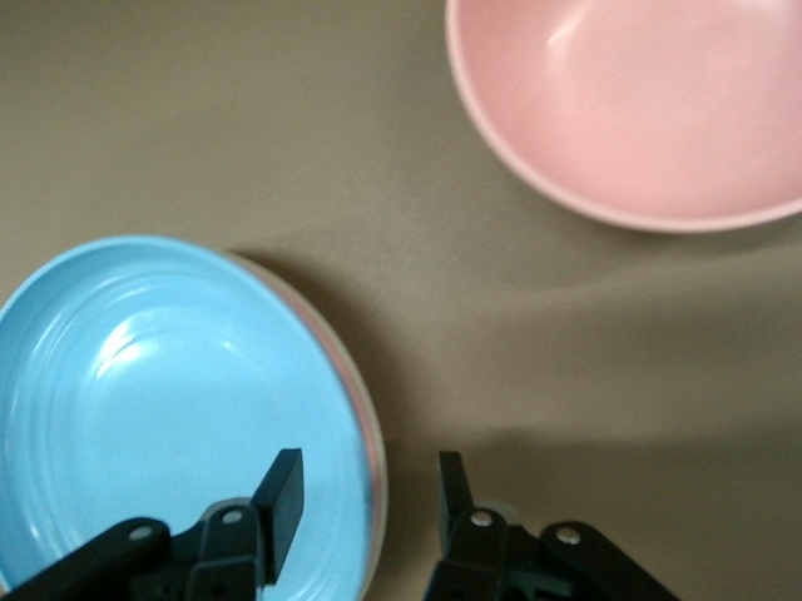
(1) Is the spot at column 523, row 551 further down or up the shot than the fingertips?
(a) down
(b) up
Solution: (a) down
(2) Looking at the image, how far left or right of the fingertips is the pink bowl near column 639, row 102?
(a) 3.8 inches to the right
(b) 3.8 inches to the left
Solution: (a) 3.8 inches to the right
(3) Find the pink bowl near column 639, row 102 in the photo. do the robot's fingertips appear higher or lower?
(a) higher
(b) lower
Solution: (b) lower
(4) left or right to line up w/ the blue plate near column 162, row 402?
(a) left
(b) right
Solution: (a) left
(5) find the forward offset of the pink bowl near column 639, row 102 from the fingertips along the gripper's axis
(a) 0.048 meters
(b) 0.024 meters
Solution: (b) 0.024 meters
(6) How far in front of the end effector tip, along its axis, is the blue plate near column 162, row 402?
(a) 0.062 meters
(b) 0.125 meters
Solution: (a) 0.062 meters
